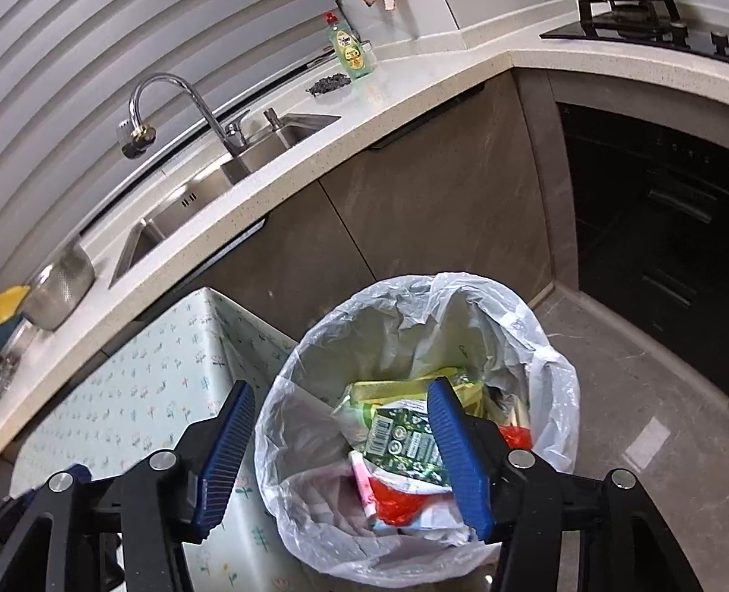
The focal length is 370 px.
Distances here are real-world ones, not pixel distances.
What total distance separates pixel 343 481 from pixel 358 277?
0.439 meters

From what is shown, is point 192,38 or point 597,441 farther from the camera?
point 192,38

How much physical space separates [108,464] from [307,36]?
124.1 centimetres

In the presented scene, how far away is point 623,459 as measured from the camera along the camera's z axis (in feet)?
2.264

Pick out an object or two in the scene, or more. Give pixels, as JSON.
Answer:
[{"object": "clear plastic bag", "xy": [547, 373]}]

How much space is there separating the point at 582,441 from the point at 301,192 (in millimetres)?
886

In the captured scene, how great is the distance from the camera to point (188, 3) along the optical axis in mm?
749

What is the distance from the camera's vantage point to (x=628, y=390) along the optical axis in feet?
2.607

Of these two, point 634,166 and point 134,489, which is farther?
point 634,166

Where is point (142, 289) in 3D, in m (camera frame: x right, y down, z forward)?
(-0.365, -0.011, 0.531)

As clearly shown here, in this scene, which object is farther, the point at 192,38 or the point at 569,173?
the point at 192,38

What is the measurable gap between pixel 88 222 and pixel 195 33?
0.681 m

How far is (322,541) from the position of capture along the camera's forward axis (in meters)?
0.222

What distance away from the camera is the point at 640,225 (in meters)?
0.633

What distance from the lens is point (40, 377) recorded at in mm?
501

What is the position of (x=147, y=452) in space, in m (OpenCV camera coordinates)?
(-0.240, 0.176, 0.334)

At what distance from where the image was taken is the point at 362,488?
36.0 centimetres

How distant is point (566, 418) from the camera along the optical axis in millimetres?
206
